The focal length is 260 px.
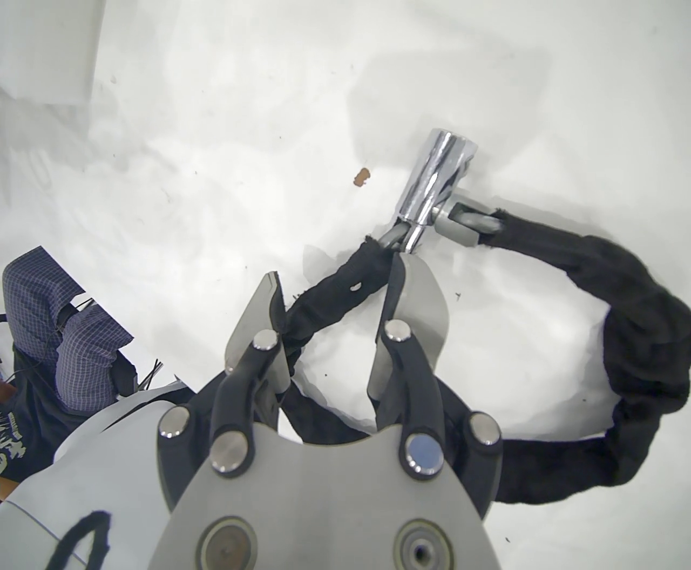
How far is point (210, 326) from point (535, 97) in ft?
0.809

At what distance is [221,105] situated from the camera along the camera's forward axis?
0.133 meters

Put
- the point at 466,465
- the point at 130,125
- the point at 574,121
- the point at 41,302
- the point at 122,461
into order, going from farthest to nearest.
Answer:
the point at 41,302 > the point at 122,461 > the point at 130,125 > the point at 574,121 > the point at 466,465

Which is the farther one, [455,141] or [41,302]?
[41,302]

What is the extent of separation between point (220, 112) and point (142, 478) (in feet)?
1.363

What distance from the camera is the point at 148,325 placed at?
260 mm

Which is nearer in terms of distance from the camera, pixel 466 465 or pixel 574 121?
pixel 466 465

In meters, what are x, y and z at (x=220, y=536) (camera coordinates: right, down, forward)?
(-0.021, 0.049, 0.047)

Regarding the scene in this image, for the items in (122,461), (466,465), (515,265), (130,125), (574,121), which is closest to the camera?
(466,465)

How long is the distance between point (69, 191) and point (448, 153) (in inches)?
11.95

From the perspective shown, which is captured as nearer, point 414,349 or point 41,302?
point 414,349

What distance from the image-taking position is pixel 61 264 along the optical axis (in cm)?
28.0

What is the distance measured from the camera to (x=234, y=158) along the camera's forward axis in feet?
0.473

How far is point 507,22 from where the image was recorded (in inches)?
3.13

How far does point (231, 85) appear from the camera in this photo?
12.6cm

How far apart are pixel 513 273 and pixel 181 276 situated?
222mm

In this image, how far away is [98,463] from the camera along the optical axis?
0.295m

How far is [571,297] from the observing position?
109 millimetres

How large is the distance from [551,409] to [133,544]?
42.1 centimetres

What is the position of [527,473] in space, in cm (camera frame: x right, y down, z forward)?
(10.6, 10.5, 12.9)

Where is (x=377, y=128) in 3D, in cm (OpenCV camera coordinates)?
(2.0, -6.5, 11.1)

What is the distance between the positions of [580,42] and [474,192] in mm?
60

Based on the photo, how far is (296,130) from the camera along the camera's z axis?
12.4 cm
